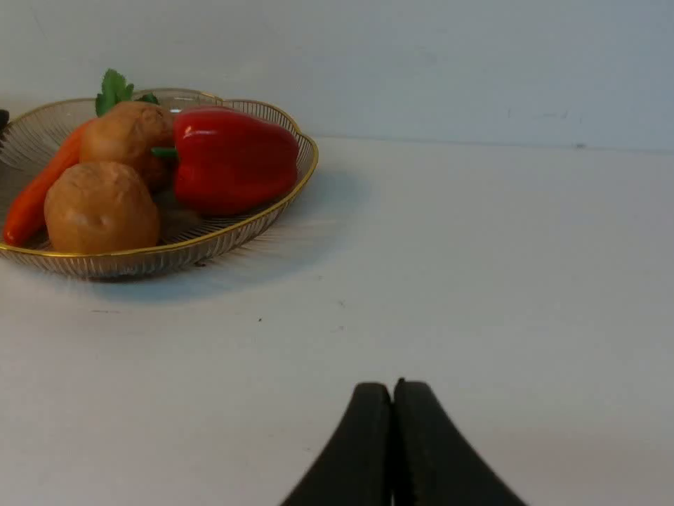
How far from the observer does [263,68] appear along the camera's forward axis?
0.555 meters

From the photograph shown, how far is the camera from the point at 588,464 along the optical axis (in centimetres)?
28.7

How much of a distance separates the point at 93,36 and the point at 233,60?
0.398ft

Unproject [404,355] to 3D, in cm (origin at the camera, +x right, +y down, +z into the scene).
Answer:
(3.6, 5.5, 34.2)

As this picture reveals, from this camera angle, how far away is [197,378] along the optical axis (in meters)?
0.325

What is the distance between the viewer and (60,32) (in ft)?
1.852

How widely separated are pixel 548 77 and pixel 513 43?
1.70 inches

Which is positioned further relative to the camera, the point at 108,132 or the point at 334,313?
the point at 108,132

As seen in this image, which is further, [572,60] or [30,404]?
[572,60]

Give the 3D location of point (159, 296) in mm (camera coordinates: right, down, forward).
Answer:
(-103, 25, 375)

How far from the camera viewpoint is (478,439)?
0.298 m

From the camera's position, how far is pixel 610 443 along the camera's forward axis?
29.7 cm

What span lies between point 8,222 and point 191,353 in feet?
0.498

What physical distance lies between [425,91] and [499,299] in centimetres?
23.5

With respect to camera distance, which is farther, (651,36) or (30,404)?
(651,36)

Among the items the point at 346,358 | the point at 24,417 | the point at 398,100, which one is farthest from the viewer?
the point at 398,100

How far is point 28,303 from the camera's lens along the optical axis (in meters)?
0.365

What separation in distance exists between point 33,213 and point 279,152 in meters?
0.155

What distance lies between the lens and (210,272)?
1.301 feet

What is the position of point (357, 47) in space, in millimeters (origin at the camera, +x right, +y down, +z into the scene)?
(17, -170, 532)

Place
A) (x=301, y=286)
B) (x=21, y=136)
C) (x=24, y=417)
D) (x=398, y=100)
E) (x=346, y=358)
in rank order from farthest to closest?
1. (x=398, y=100)
2. (x=21, y=136)
3. (x=301, y=286)
4. (x=346, y=358)
5. (x=24, y=417)

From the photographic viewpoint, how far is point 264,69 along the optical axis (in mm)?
556

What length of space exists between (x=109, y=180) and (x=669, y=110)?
0.450m
